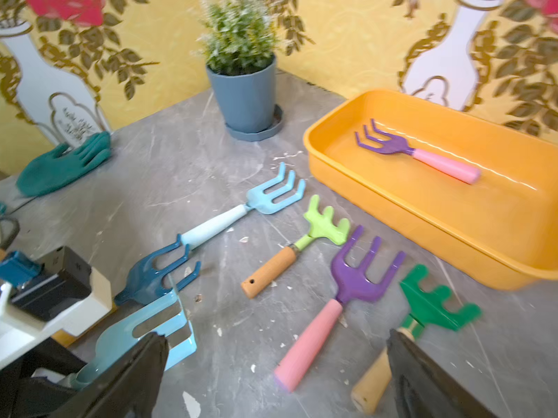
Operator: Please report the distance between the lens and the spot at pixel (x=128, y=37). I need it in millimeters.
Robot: 524 millimeters
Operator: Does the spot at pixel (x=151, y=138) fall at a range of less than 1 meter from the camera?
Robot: yes
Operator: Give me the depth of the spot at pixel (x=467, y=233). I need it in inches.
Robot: 13.9 inches
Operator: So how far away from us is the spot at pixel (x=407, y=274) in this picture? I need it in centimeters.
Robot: 31.9 centimeters
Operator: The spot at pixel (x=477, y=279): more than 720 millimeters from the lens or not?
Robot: no
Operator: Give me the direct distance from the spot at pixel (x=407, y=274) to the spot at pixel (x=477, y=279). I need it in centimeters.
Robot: 7.3 centimeters
